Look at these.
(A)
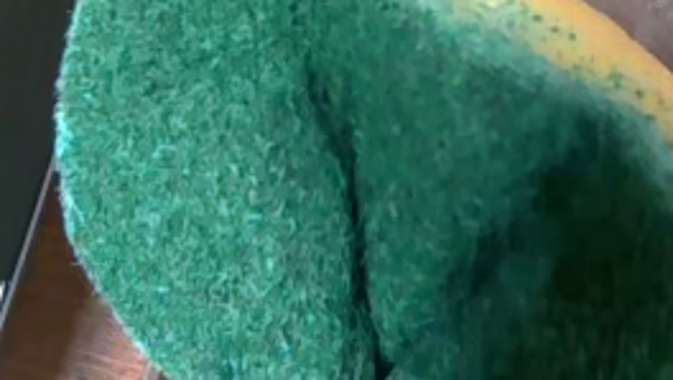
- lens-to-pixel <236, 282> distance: 8 centimetres
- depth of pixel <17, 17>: 20 centimetres
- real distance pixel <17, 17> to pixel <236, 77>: 14 centimetres
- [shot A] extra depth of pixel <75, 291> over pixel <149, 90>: 14 centimetres
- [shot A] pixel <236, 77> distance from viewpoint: 8 centimetres
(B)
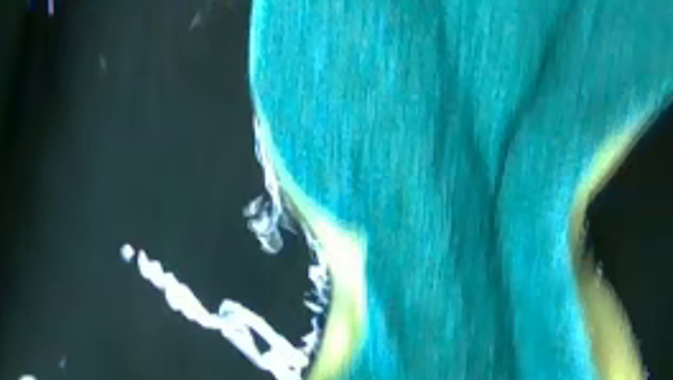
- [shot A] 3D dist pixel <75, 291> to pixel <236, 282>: 15 centimetres
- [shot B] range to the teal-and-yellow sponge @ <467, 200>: 11 centimetres
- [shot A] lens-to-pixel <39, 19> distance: 20 centimetres
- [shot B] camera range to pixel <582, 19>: 10 centimetres
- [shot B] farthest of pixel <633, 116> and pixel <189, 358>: Pixel <189, 358>
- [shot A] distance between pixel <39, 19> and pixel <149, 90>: 13 centimetres
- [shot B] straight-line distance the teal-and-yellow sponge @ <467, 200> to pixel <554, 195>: 1 centimetre
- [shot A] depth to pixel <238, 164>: 8 centimetres
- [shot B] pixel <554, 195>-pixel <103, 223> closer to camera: Pixel <554, 195>
